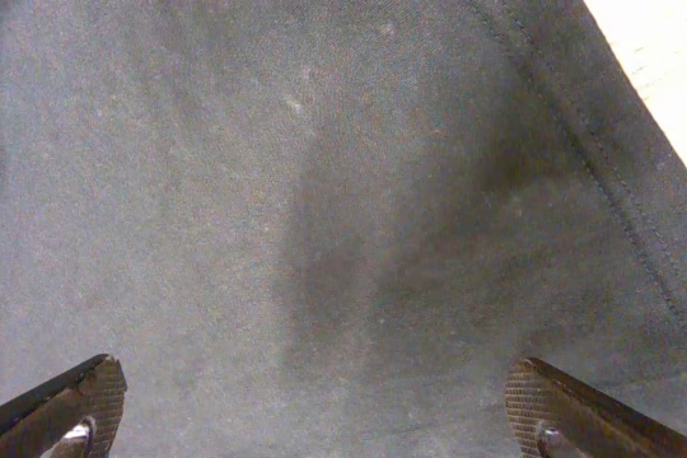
what correction lines the end effector up with the dark fabric seen at <322, 202>? horizontal and vertical
Reply in plain English.
Translate 3 millimeters to the right and 13 millimeters up.
What's the approach distance from the fingertips to the dark fabric seen at <322, 202>? Reply in plain English.
Something like 79 millimeters.
